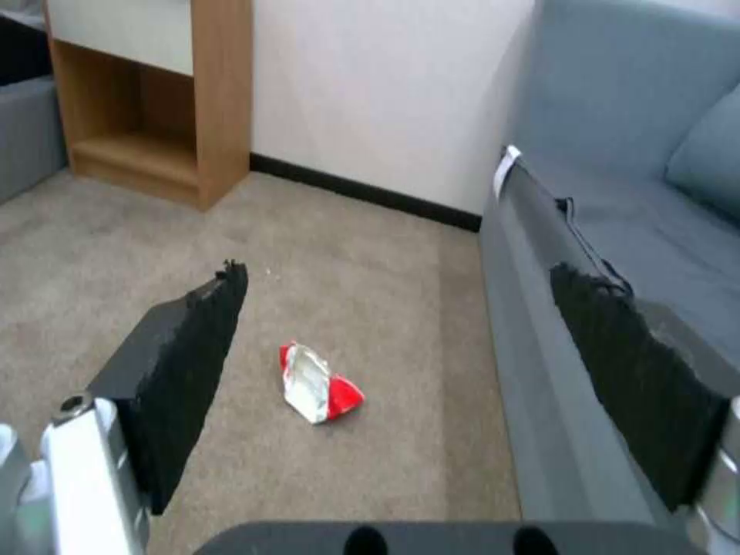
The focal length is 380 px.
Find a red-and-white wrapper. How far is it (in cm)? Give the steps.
Pixel: (320, 394)
Edges: (294, 408), (328, 367)
Span in pixels = √((328 − 294)² + (408 − 367)²) = 53 px
Real span ≈ 8.6 cm
Depth = focal length × real span ÷ span in pixels = 380 × 8.6 ÷ 53 = 61.7 cm
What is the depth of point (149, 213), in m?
0.998
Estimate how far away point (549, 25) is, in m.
0.957
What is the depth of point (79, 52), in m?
1.010
